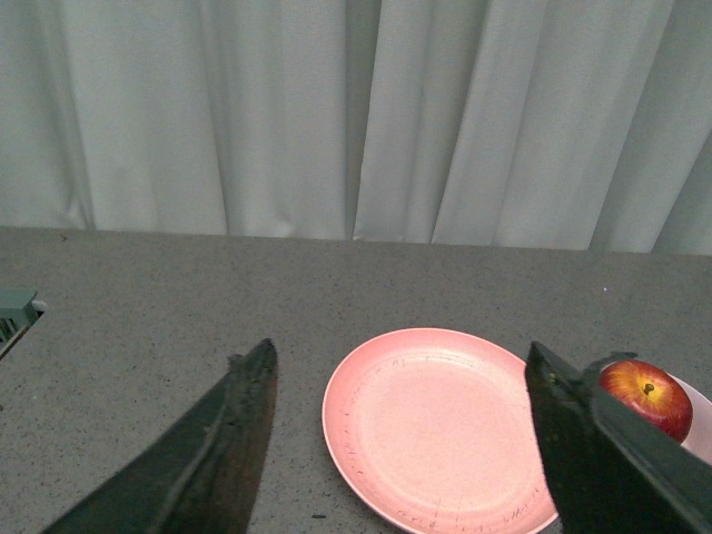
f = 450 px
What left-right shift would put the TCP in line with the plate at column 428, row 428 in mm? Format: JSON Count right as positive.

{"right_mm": 58}

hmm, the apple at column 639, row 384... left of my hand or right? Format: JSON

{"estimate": "right"}

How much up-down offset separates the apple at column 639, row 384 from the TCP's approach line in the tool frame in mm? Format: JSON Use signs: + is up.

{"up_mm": -208}

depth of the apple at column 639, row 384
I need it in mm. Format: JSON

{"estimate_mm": 383}

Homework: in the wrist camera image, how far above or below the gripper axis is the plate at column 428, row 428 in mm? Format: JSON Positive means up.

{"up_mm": -261}

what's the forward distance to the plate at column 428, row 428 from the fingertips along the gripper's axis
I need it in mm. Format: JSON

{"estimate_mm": 203}

